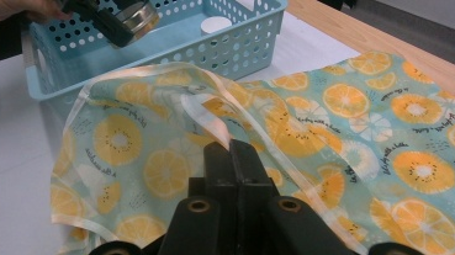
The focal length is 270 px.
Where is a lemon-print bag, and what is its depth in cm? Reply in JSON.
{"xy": [350, 126], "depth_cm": 28.7}
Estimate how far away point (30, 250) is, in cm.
24.5
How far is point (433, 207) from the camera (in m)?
0.225
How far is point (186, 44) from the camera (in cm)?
27.8
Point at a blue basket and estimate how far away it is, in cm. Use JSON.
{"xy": [69, 54], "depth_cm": 42.2}
